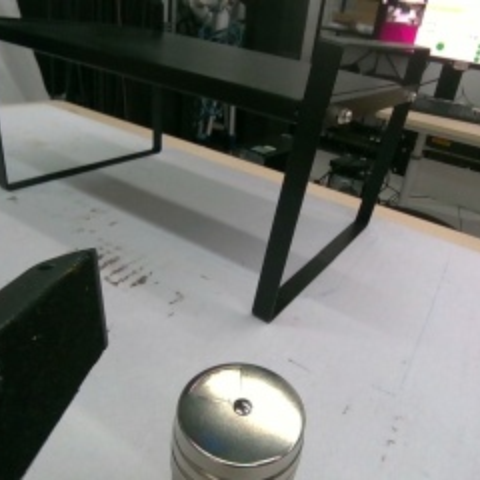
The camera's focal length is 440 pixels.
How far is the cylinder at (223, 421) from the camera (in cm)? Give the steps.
Physical size ≈ 3.9 cm
Opposite edges: (175, 421), (305, 421)
Size in the image = 305 - 175 = 130 px
Depth = focal length · physical size / size in the image = 440 · 3.9 / 130 = 13.2 cm
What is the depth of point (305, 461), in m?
0.208
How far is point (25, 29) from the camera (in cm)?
35.0
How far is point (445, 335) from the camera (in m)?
0.312
